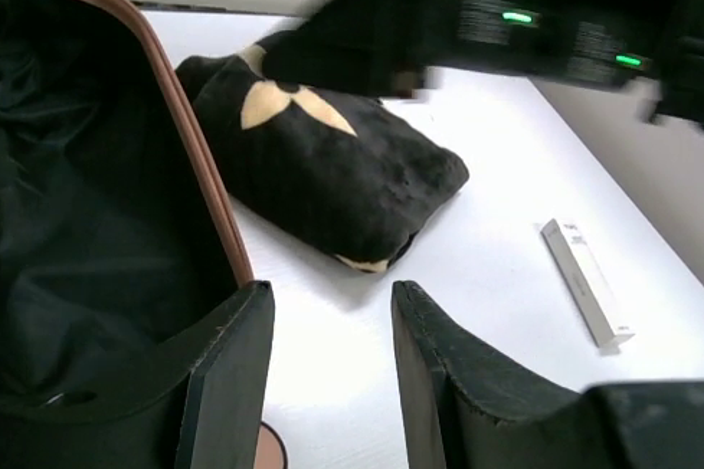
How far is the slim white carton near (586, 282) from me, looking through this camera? 25.3 inches
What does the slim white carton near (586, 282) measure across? 1.7 inches
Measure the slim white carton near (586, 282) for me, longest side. 6.5 inches
